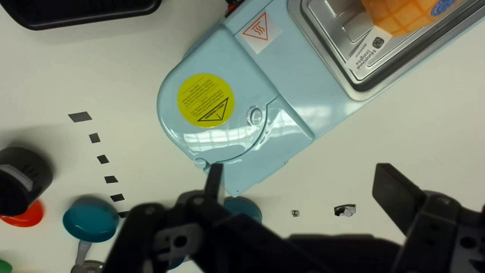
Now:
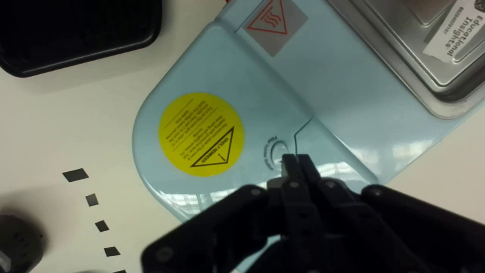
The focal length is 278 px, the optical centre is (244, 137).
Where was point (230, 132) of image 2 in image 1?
[225, 101]
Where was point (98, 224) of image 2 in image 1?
[99, 157]
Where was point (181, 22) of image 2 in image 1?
out of view
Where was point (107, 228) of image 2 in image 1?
[107, 161]
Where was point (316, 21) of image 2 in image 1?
[287, 34]
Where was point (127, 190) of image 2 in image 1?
[125, 131]
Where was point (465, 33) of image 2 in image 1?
[366, 58]
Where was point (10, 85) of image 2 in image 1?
[17, 33]
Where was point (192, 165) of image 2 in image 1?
[198, 120]
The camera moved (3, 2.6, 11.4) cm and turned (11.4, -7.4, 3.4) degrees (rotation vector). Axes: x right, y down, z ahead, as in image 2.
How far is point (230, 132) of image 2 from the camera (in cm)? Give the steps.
In image 1: (225, 101)
Lens distortion: small
With the camera's turn undone = (225, 101) rotated by (-11.4, 7.4, -3.4) degrees = (261, 157)
Shift in x = 261 - 230 = 31 px
Pixels from centre = 261 - 244 = 17 px
Depth = (focal length × move right - pixels from centre × move ahead) / shift = (278 × 3 - 17 × 11.4) / 31 = (834 - 193.8) / 31 = 640.2 / 31 = 20.7 cm
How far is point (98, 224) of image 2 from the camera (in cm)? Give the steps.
In image 1: (99, 157)
Lens distortion: small
With the camera's turn undone = (99, 157) rotated by (-11.4, 7.4, -3.4) degrees = (141, 219)
Shift in x = 141 - 98 = 43 px
Pixels from centre = 141 - 244 = -103 px
Depth = (focal length × move right - pixels from centre × move ahead) / shift = (278 × 3 - (-103) × 11.4) / 43 = (834 - (-1174.2)) / 43 = 2008.2 / 43 = 46.7 cm
